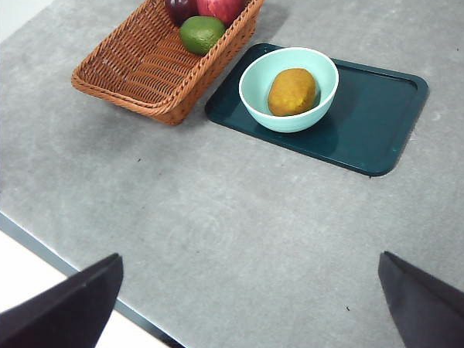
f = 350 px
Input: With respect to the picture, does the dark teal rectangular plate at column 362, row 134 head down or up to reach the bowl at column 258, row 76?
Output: Up.
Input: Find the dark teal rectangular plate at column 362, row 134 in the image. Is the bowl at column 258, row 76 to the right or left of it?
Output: Left.
